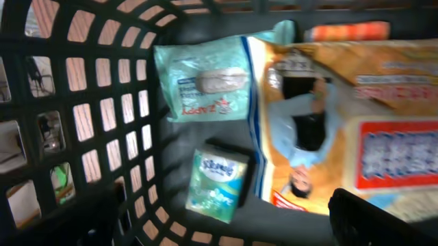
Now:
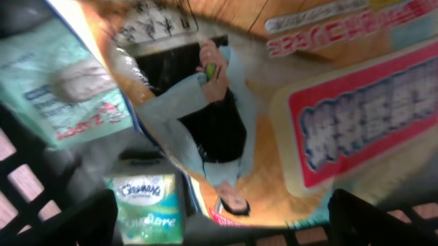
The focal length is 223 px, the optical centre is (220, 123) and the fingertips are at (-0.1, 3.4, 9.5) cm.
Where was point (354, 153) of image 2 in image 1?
[397, 177]
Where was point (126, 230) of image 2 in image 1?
[193, 196]
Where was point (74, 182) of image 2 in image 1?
[167, 150]
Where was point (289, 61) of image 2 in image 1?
[365, 102]
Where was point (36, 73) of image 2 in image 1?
[191, 69]
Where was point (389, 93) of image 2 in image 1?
[433, 144]
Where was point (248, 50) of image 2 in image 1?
[342, 89]
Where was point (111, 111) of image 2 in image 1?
[223, 105]
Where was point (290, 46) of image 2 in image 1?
[368, 93]
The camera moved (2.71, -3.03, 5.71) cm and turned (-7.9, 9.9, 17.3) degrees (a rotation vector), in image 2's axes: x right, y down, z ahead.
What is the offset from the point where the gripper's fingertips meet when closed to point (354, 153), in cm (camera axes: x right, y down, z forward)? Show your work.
Match in image 1: (397, 177)
Lens distortion: small
Without the rotation = (397, 177) rotated by (7.9, -9.9, -17.3) degrees = (343, 99)
Disparity in y = 99 − 153 = -54 px
Pixels from centre = 99 − 123 = -24 px
Depth = (focal length × move down − pixels from centre × move ahead) ÷ disparity = (223 × (-3.03) − (-24) × 5.71) ÷ (-54) = (-675.69 − (-137.04)) ÷ (-54) = -538.65 ÷ (-54) = 10.0 cm
Right of the camera = (x − centre x) × depth ÷ focal length = (354 − 220) × 10.0 ÷ 223 = 6.0 cm
Down from the camera = (y − centre y) × depth ÷ focal length = (153 − 123) × 10.0 ÷ 223 = 1.3 cm
From the fingertips = (right, down, depth) − fingertips = (6.0, 1.3, 10.0) − (-0.1, 3.4, 9.5) = (6.1, -2.1, 0.5) cm
Between the fingers? no
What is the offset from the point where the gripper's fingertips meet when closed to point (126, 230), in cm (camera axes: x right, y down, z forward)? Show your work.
Match in image 1: (193, 196)
Lens distortion: small
Without the rotation = (193, 196) rotated by (7.9, -9.9, -17.3) degrees = (174, 175)
Disparity in y = 175 − 230 = -55 px
Pixels from centre = 175 − 123 = 52 px
Depth = (focal length × move down − pixels from centre × move ahead) ÷ disparity = (223 × (-3.03) − 52 × 5.71) ÷ (-55) = (-675.69 − 296.92) ÷ (-55) = -972.61 ÷ (-55) = 17.7 cm
Right of the camera ≈ -7.6 cm
Down from the camera ≈ 8.6 cm
From the fingertips = (right, down, depth) − fingertips = (-7.6, 8.6, 17.7) − (-0.1, 3.4, 9.5) = (-7.5, 5.2, 8.2) cm
Between the fingers? no
